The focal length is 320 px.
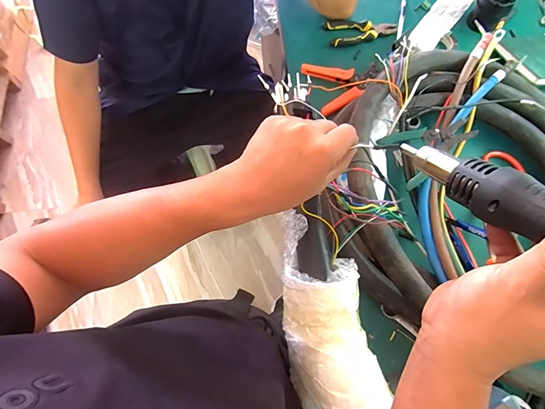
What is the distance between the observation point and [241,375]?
0.309m

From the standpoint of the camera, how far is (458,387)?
7.76 inches

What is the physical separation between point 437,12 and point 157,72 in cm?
71.4

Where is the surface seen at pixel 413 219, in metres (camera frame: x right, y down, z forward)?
(0.271, 0.029, 0.605)

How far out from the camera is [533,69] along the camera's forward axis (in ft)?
2.114

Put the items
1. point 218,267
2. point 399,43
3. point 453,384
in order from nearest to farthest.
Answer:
1. point 453,384
2. point 399,43
3. point 218,267

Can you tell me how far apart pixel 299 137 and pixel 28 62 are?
7.106 ft

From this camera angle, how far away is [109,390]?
215 millimetres

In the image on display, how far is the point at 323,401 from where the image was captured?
317 millimetres

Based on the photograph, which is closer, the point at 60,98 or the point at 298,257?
the point at 298,257

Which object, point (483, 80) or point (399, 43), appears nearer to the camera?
point (483, 80)

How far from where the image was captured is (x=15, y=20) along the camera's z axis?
1.801 metres

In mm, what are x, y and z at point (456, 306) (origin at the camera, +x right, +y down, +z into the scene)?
(120, 67, 205)

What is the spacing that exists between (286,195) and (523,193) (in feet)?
0.540

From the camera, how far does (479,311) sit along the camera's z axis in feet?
0.635

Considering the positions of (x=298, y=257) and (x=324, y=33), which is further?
(x=324, y=33)

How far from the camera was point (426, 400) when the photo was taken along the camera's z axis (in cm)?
21.4

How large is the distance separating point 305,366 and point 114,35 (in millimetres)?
850

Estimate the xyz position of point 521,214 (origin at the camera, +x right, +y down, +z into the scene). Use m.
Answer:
(0.163, 0.006, 0.206)

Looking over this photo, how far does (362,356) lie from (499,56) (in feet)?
2.119

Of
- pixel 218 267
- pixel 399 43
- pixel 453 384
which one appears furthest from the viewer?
pixel 218 267

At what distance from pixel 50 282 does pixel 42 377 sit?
3.60 inches

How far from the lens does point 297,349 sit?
1.111 feet
